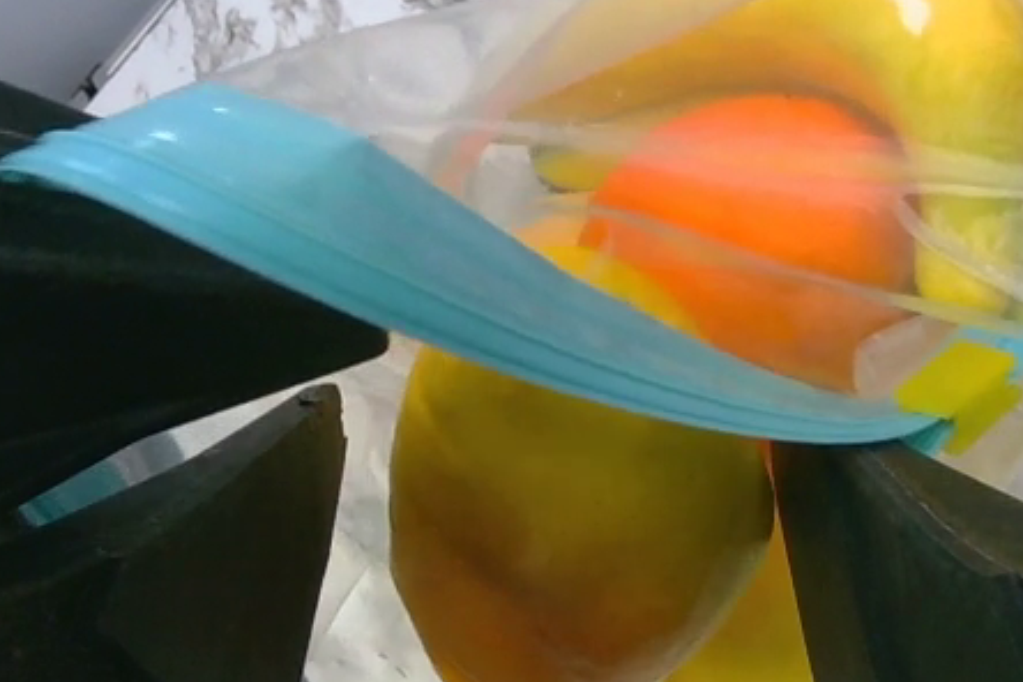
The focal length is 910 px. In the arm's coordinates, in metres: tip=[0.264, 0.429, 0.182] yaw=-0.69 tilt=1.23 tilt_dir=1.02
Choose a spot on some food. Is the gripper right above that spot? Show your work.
Food: at (577, 537)
Spot straight below the gripper: (561, 408)
Gap right in the picture ~ 0.012 m
Gap up in the picture ~ -0.022 m
Picture right, in the arm's axes = (cos(yaw), sin(yaw)) = (cos(-0.69), sin(-0.69)) = (0.771, -0.637)
Picture up, in the arm's axes = (-sin(yaw), cos(yaw)) = (0.637, 0.771)
Move = gap right * picture right + gap up * picture up = 0.012 * (0.771, -0.637) + (-0.022) * (0.637, 0.771) = (-0.005, -0.025) m
New position = tip + move = (0.264, 0.429) + (-0.005, -0.025) = (0.259, 0.404) m
Distance to move = sqrt((-0.005)**2 + (-0.025)**2) = 0.025 m
Lined up (within 0.02 m)? 0.025 >= 0.02, so no
